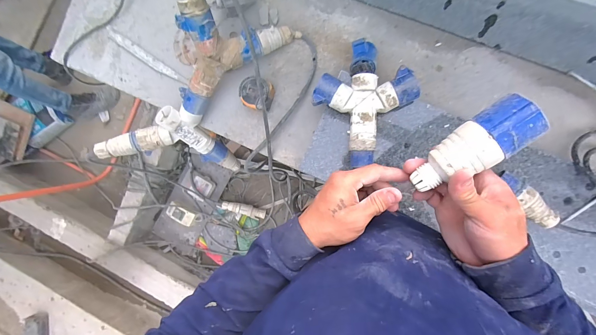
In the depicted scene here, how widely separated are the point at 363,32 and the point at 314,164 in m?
0.30

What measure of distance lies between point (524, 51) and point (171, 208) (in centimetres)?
134.4

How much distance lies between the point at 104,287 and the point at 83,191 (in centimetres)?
51.7

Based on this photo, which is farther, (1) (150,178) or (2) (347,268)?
(1) (150,178)

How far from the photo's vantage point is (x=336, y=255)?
0.984ft

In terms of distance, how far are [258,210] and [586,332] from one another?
46.83 inches

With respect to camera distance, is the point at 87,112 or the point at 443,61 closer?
the point at 443,61

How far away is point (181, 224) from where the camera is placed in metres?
1.34

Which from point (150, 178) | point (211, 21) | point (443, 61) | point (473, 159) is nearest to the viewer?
point (473, 159)

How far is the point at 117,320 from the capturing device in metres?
1.35

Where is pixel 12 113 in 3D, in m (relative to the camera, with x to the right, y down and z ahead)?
(-1.327, -0.250, 1.275)

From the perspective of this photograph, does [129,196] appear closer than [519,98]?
No

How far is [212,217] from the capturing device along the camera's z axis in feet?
4.41

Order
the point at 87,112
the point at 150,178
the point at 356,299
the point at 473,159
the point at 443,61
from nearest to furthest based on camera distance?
the point at 356,299
the point at 473,159
the point at 443,61
the point at 150,178
the point at 87,112

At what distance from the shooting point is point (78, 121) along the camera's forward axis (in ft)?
4.64

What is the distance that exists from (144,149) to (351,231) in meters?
0.51

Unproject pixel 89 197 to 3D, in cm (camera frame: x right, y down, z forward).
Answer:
(-109.0, 15.8, 142.9)

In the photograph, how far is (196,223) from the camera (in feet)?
4.41

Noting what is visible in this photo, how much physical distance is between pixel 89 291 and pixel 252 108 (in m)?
1.49

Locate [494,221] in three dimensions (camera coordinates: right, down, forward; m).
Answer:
(0.176, 0.049, 0.246)

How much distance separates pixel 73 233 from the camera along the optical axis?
48.78 inches

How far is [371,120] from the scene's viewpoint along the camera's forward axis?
509mm

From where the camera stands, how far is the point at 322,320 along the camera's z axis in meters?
0.21
